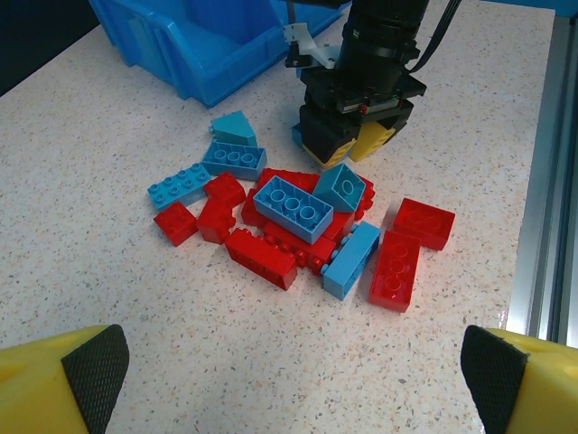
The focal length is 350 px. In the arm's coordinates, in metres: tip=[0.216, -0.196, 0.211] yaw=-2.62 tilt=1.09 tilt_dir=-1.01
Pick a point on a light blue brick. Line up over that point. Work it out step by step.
Light blue brick: pixel (183, 187)
Spot straight below the gripper: (314, 422)
Offset right in the image ≈ -0.129 m
Offset up in the image ≈ 0.209 m
Image right, in the arm's axes = (cos(yaw), sin(yaw)) = (cos(-2.62), sin(-2.62)) = (-0.867, -0.498)
Image up, in the arm's axes = (-sin(yaw), cos(yaw)) = (0.498, -0.867)
Move = offset right * image right + offset up * image up = -0.129 * (-0.867, -0.498) + 0.209 * (0.498, -0.867) = (0.216, -0.117) m
Target = tip + move = (0.216, -0.196) + (0.216, -0.117) = (0.432, -0.313) m
Distance to move = sqrt(0.216^2 + (-0.117)^2) = 0.246 m
Lined up before the move (within 0.02 m)? 0.246 >= 0.02, so no
